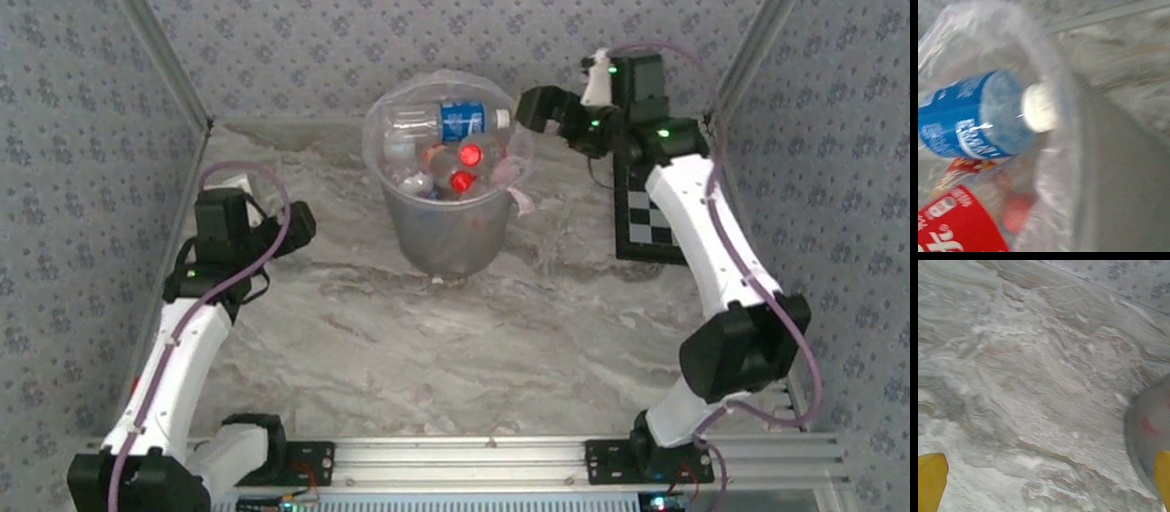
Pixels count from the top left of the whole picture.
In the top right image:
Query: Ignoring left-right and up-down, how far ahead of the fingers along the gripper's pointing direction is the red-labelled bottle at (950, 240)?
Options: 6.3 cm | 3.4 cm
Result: 3.4 cm
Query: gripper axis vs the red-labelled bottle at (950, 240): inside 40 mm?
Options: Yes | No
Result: No
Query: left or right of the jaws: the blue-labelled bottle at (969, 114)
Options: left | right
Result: left
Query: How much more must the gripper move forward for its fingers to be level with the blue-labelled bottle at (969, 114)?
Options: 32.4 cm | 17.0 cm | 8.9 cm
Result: 8.9 cm
